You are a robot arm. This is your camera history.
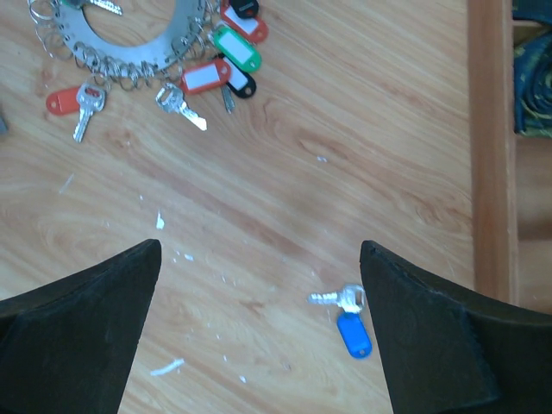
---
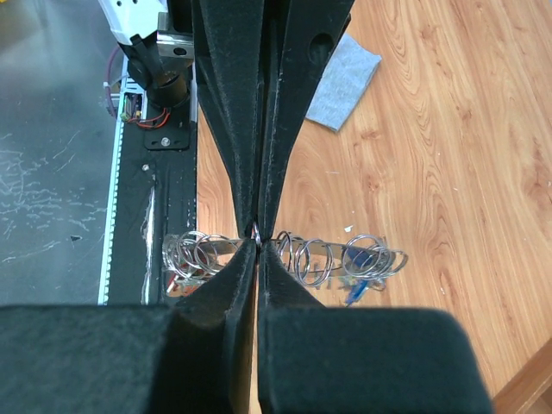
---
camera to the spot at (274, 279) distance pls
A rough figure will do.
0.10 m

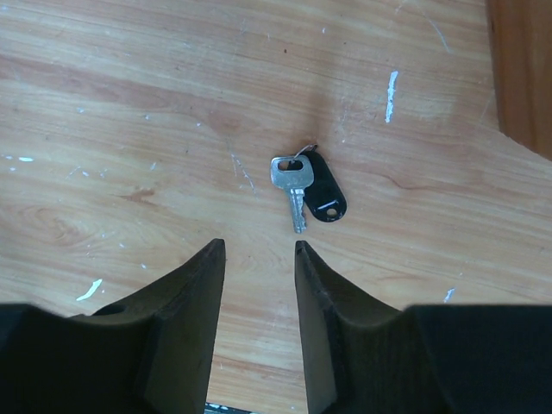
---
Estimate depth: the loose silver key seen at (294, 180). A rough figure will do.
0.19 m

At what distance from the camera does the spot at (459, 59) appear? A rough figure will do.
0.16 m

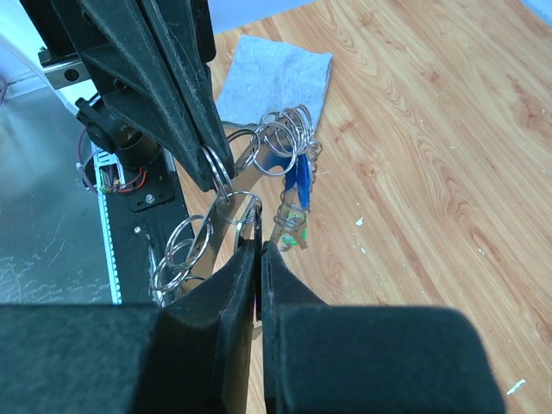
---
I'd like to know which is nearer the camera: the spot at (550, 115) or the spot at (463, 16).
the spot at (550, 115)

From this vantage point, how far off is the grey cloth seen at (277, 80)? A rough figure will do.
0.57 m

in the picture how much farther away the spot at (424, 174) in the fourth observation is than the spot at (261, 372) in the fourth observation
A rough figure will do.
0.09 m

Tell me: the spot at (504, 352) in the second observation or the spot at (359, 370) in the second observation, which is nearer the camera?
the spot at (359, 370) in the second observation

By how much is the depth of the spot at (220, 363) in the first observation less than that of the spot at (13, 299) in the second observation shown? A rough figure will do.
0.13 m

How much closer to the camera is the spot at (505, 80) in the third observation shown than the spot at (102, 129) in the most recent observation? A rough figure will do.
0.27 m

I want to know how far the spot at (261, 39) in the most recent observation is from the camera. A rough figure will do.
0.62 m

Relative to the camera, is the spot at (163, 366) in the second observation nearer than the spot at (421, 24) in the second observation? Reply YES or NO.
YES

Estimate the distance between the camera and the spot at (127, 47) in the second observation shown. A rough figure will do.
0.41 m

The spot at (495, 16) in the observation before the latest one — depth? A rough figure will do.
0.15 m

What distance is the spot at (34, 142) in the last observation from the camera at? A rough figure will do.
0.60 m

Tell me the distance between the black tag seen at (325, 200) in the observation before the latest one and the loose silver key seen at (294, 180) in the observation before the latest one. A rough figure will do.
0.02 m

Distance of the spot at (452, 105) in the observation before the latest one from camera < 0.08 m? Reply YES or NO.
NO

